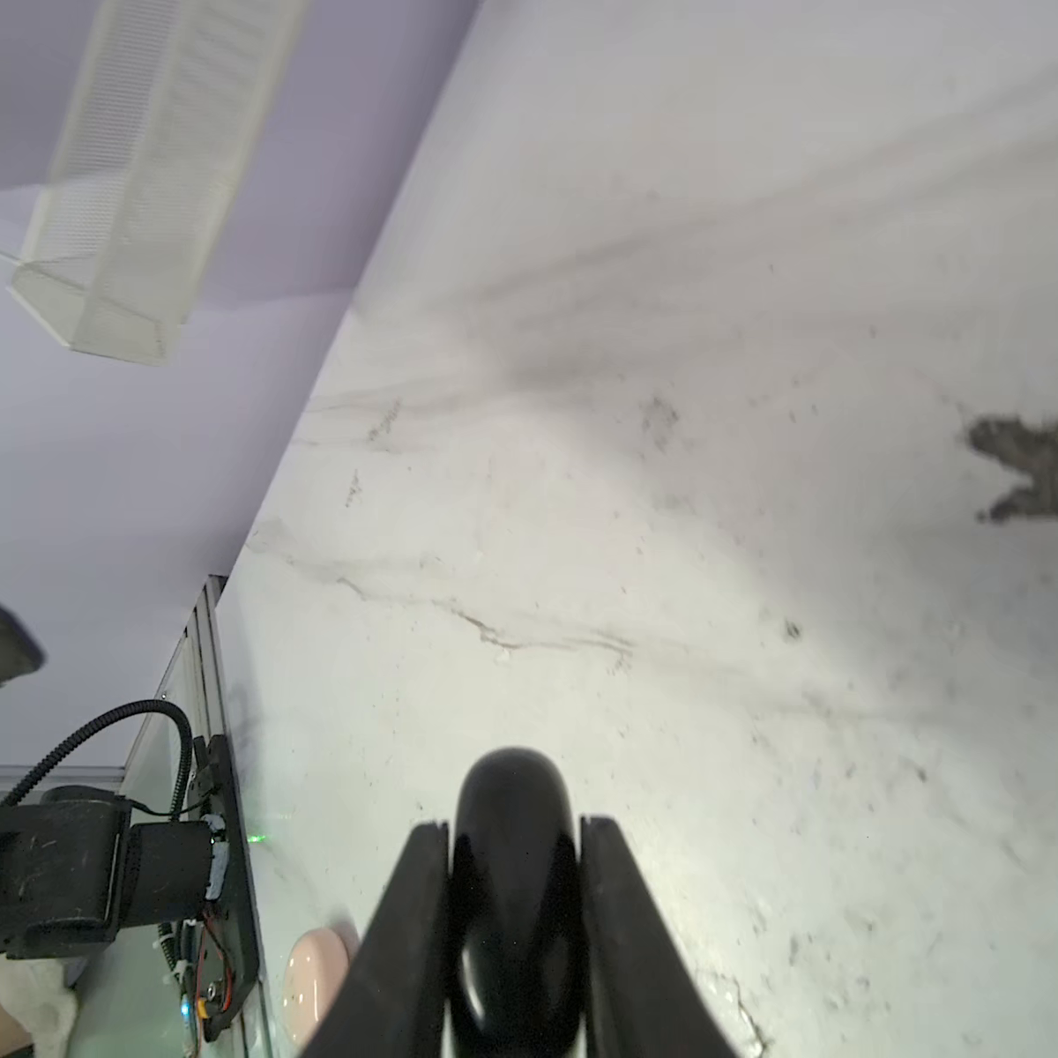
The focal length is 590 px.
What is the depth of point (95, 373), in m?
0.536
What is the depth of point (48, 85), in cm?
43.0
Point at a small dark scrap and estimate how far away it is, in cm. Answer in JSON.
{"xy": [1033, 450], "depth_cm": 15.5}
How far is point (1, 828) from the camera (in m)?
0.366
